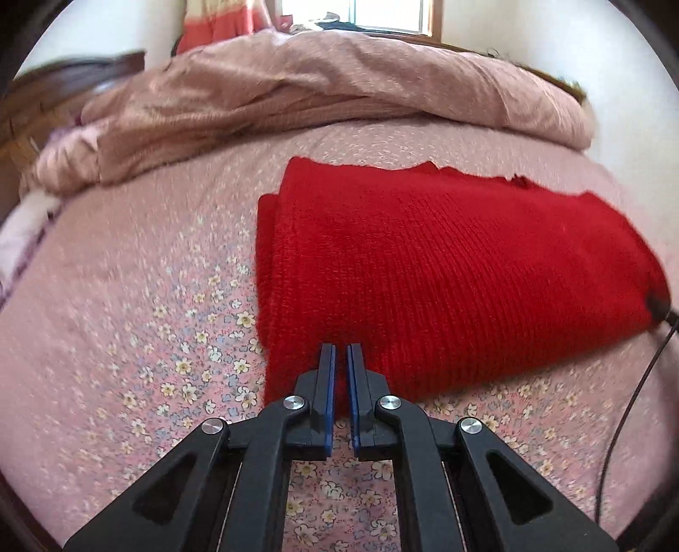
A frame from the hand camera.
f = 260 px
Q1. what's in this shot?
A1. A black two-finger gripper is at a folded red knit garment on a bed with a pink floral sheet, with a bunched pink duvet behind it and a window at the back.

Q2. the pink flowered bed sheet near (x=140, y=322) further from lens than the spot at (x=228, y=459)
A2. yes

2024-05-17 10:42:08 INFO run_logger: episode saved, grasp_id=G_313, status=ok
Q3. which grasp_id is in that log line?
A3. The grasp_id is G_313.

Q4. Can you see whether the red knitted garment near (x=446, y=271) or the bunched pink duvet near (x=322, y=88) is farther from the camera?
A4. the bunched pink duvet

